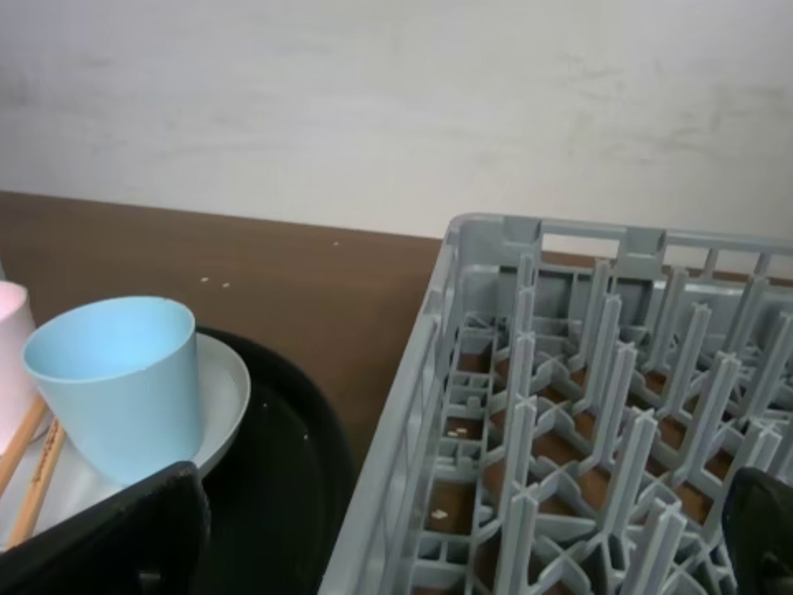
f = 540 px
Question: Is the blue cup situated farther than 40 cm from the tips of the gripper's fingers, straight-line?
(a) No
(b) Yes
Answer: a

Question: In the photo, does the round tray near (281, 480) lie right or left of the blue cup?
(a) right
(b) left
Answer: a

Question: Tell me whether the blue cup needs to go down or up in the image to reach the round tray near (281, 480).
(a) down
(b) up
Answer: a

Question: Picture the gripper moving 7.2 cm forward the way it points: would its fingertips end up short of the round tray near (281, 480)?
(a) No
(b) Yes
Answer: b

